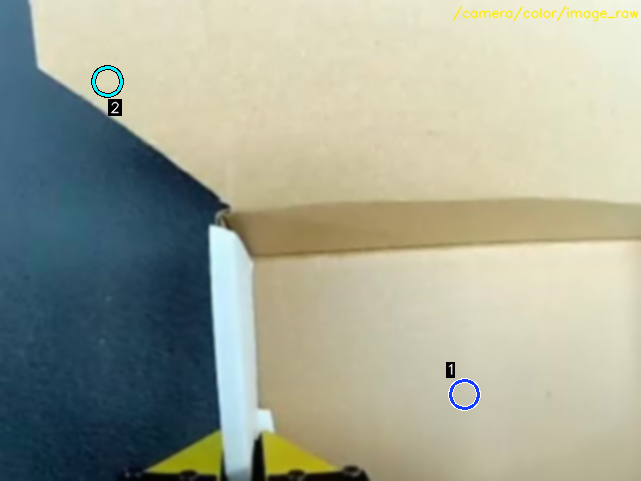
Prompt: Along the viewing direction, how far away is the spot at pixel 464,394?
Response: roughly 11.3 cm

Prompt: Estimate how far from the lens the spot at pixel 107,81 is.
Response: roughly 6.8 cm

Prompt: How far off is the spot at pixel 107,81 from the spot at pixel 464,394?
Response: roughly 12.8 cm

